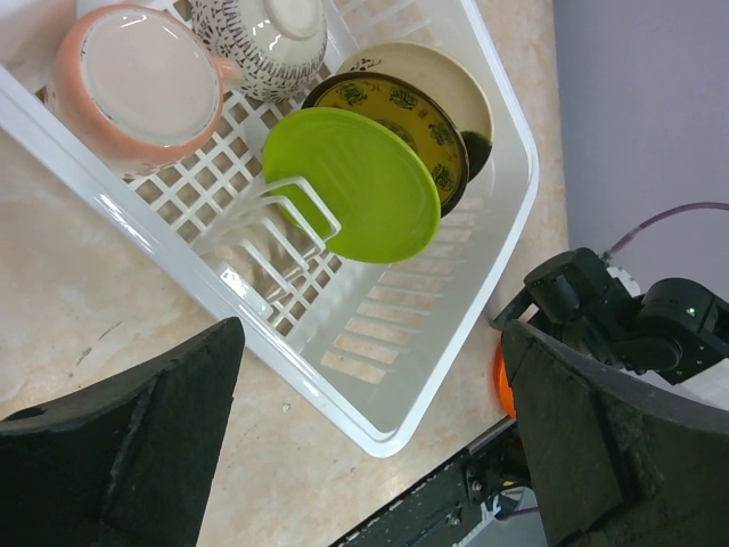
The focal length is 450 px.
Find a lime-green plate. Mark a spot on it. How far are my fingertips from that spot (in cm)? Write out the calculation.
Where the fingertips would meet: pixel (373, 331), depth ~ 14.9 cm
Lime-green plate: pixel (376, 185), depth ~ 33.9 cm
Ahead = object depth - fingertip depth = 33.9 - 14.9 = 19.0 cm
Right of the fingertips ~ 0.4 cm
Down from the fingertips ~ -8.7 cm
Total distance = sqrt(ahead**2 + right**2 + down**2) = sqrt(19.0**2 + 0.4**2 + (-8.7)**2) = 20.9 cm
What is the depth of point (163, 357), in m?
0.112
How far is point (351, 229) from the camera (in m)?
0.385
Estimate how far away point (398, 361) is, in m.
0.359
